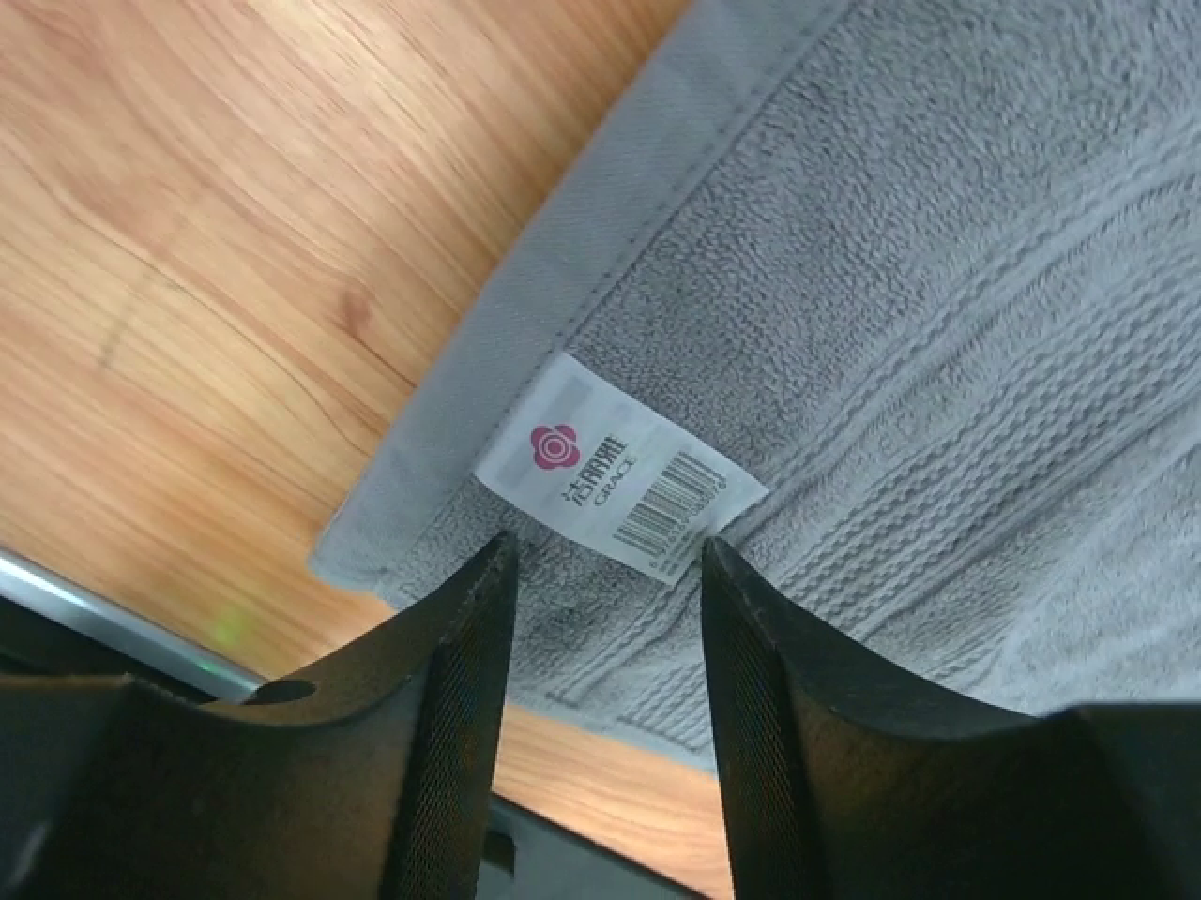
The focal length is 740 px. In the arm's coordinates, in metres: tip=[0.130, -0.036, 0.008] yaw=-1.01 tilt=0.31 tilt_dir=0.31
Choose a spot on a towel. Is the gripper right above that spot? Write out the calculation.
Towel: pixel (877, 242)
Spot straight below the gripper: (607, 555)
Error right in the picture ≈ 0.043 m
Error up in the picture ≈ 0.064 m
Picture right, in the arm's axes = (cos(yaw), sin(yaw)) = (cos(-1.01), sin(-1.01)) = (0.532, -0.847)
Picture up, in the arm's axes = (-sin(yaw), cos(yaw)) = (0.847, 0.532)
Move = error right × picture right + error up × picture up = 0.043 × (0.532, -0.847) + 0.064 × (0.847, 0.532) = (0.077, -0.002) m
New position = tip + move = (0.130, -0.036) + (0.077, -0.002) = (0.207, -0.038) m
Distance to move = √(0.077² + (-0.002)²) = 0.077 m
Lined up (within 0.02 m)? 0.077 ≥ 0.02, so no
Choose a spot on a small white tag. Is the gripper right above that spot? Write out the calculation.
Small white tag: pixel (582, 458)
Spot straight below the gripper: (607, 555)
Error right in the picture ≈ -0.005 m
Error up in the picture ≈ 0.024 m
Picture right, in the arm's axes = (cos(yaw), sin(yaw)) = (cos(-1.01), sin(-1.01)) = (0.532, -0.847)
Picture up, in the arm's axes = (-sin(yaw), cos(yaw)) = (0.847, 0.532)
Move = error right × picture right + error up × picture up = -0.005 × (0.532, -0.847) + 0.024 × (0.847, 0.532) = (0.018, 0.017) m
New position = tip + move = (0.130, -0.036) + (0.018, 0.017) = (0.148, -0.019) m
Distance to move = √(0.018² + 0.017²) = 0.025 m
Lined up (within 0.02 m)? 0.025 ≥ 0.02, so no
